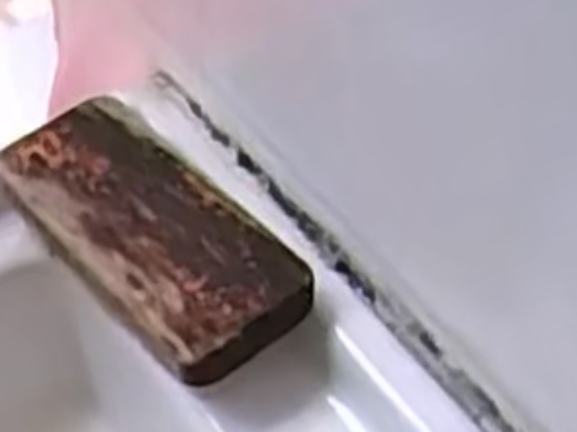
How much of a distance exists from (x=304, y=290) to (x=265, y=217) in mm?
48

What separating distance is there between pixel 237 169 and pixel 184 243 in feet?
0.20

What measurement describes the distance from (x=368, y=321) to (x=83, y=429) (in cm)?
16.5

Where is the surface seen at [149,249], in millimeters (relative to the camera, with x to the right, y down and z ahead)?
(-52, 13, 500)

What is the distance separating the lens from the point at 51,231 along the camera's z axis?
0.51 meters

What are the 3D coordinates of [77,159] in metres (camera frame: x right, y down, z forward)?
(-0.085, -0.023, 0.532)

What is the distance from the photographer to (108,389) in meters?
0.60

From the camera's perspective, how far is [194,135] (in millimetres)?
562

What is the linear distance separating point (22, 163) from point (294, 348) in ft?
0.44

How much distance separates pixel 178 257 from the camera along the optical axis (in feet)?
1.64

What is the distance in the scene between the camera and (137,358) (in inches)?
23.72

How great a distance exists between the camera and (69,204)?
518 mm

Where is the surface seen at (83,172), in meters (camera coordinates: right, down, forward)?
(-0.082, -0.017, 0.527)

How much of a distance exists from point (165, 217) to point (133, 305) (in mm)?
38

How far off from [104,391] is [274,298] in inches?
5.92

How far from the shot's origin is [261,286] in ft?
1.59

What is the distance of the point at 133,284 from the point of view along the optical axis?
19.34 inches

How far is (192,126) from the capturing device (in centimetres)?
56.6
